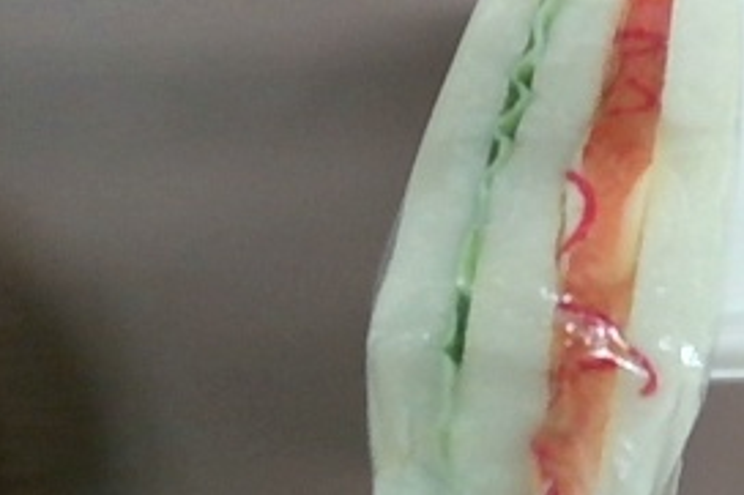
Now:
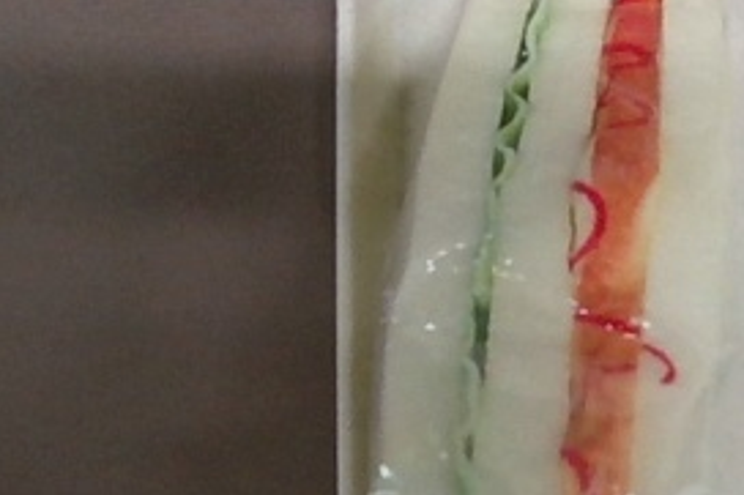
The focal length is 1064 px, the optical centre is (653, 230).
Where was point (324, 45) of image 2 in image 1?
out of view
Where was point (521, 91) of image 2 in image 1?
moved
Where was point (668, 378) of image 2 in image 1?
moved
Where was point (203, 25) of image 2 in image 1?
out of view
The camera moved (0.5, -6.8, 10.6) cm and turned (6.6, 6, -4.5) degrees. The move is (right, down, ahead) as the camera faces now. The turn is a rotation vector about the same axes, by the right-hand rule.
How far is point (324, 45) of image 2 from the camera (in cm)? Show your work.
In image 1: out of view, so can't triangulate
Estimated depth: about 21.5 cm
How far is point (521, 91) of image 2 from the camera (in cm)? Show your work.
In image 1: it moved, so can't triangulate
Estimated depth: about 15.4 cm
